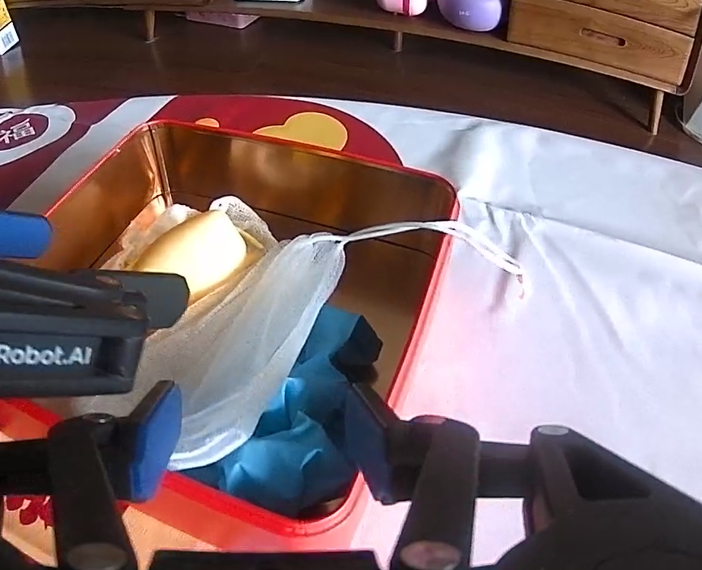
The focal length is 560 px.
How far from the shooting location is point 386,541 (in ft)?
0.68

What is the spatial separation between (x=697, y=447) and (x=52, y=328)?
27.7 centimetres

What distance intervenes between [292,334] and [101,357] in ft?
0.28

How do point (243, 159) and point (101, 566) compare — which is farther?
point (243, 159)

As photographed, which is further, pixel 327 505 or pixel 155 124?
pixel 155 124

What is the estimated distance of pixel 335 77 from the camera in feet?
4.73

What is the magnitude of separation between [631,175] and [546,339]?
18.5 cm

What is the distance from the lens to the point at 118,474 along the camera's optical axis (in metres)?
0.09

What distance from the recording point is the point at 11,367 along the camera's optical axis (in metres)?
0.10

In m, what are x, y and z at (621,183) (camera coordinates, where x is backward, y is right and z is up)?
(-0.374, 0.199, 0.070)

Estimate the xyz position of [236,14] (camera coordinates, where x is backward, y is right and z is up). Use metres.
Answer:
(-1.460, -0.307, 0.771)

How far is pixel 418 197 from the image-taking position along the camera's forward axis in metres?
0.27

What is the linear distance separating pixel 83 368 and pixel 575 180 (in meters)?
0.35

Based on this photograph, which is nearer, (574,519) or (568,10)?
(574,519)

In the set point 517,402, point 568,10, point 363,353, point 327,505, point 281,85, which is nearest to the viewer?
point 327,505

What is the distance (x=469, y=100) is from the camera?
1.39 meters

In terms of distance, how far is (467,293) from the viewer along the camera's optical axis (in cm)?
29.7

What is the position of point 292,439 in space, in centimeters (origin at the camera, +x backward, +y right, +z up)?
(-17.9, -1.8, -5.0)

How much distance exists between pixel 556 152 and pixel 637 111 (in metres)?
1.27

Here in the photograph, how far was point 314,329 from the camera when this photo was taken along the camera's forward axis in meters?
0.22

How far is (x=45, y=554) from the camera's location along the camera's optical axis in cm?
18.5

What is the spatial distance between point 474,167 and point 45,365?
321mm

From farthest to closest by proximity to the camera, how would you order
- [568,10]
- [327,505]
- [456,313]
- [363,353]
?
[568,10] > [456,313] > [363,353] > [327,505]
